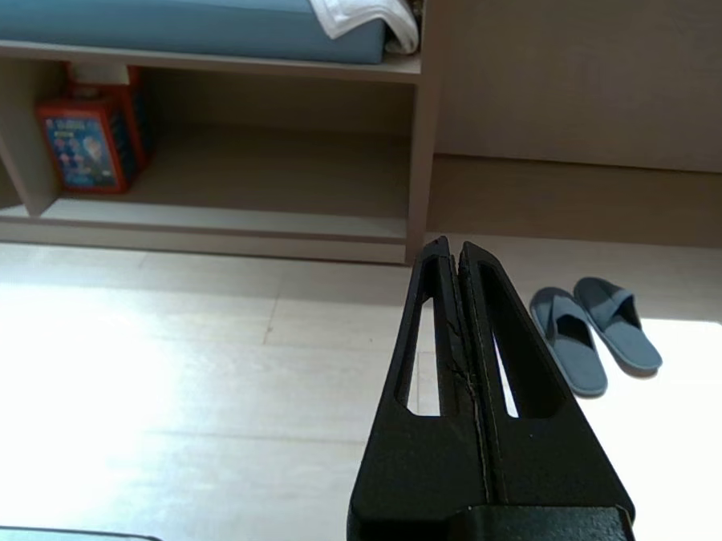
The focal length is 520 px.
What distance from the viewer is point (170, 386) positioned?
916 millimetres

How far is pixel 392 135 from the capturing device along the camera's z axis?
147.7 cm

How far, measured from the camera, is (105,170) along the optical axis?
3.942 ft

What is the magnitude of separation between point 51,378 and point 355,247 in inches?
23.70

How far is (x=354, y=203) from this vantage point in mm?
1215

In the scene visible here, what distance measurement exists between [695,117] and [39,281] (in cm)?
170.4

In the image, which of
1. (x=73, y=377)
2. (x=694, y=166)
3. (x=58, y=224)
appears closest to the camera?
(x=73, y=377)

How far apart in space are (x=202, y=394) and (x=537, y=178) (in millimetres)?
1073

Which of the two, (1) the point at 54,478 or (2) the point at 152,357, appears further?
(2) the point at 152,357

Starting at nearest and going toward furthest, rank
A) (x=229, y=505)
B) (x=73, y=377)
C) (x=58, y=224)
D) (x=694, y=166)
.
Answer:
(x=229, y=505) < (x=73, y=377) < (x=58, y=224) < (x=694, y=166)

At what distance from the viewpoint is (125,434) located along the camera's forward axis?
0.846 metres

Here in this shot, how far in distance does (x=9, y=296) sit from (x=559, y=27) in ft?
4.592

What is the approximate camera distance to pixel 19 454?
82.2 centimetres

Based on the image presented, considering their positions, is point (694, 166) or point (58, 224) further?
point (694, 166)

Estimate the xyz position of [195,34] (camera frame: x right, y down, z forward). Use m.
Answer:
(-0.278, -0.402, 0.914)

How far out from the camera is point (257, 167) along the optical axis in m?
1.337

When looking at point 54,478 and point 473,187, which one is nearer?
point 54,478

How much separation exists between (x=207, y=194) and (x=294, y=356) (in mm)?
488

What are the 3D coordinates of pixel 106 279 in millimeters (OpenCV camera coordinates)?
(-522, 18, 1128)

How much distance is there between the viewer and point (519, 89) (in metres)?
1.412

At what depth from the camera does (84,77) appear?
3.971 feet

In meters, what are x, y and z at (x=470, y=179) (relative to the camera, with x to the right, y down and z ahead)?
(0.314, -0.261, 1.454)

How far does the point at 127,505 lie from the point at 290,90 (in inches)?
42.29
